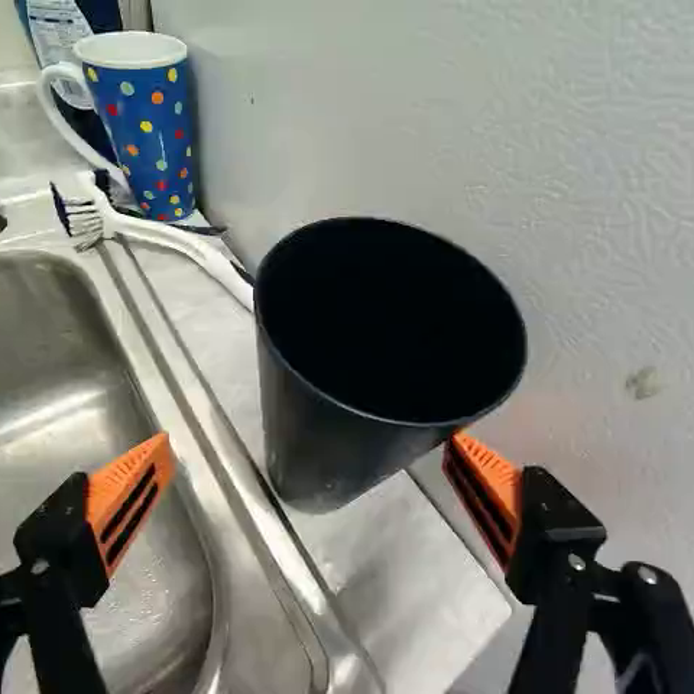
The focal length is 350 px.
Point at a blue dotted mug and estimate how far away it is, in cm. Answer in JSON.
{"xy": [148, 138], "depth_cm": 30.0}
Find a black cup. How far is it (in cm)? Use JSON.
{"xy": [328, 443], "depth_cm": 10.8}
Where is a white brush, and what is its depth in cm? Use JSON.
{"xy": [174, 239], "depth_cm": 33.2}
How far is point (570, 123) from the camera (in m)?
0.104
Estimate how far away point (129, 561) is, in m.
0.370
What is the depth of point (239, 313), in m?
0.316
